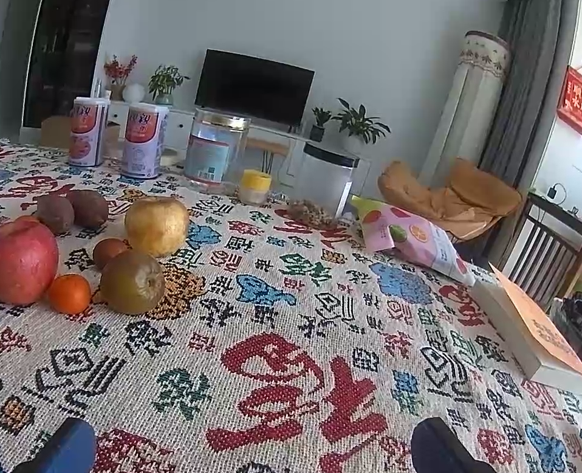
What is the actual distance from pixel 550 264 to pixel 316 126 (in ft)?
6.353

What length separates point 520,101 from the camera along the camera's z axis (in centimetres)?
216.5

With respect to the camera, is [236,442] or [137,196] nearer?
[236,442]

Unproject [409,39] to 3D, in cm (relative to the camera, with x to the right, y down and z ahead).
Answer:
(97.0, -162.6, 263.8)

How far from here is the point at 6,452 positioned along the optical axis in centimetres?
12.2

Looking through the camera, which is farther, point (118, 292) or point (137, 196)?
point (137, 196)

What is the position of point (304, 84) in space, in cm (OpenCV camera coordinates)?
(12.9, -120.5, 279.4)

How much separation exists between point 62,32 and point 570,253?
411.6cm

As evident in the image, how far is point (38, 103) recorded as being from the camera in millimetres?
2775

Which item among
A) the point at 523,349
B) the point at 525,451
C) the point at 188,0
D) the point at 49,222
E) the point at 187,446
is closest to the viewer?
the point at 187,446

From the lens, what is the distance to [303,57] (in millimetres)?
2749

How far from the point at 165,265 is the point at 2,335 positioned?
0.547 ft

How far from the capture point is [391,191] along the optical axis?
2010 millimetres

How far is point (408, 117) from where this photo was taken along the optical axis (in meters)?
2.827

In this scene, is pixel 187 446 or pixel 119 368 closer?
pixel 187 446

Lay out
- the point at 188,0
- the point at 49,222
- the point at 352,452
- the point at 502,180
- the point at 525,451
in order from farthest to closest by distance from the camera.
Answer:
the point at 188,0, the point at 502,180, the point at 49,222, the point at 525,451, the point at 352,452

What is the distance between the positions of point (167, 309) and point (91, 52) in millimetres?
3319

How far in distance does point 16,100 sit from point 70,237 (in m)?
4.365

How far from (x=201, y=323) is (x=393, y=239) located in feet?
1.088

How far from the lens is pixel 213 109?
2.889 metres

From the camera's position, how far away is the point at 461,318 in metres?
0.423

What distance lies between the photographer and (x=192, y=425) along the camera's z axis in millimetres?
183

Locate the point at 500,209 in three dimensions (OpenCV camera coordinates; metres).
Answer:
(1.286, -0.222, 2.048)
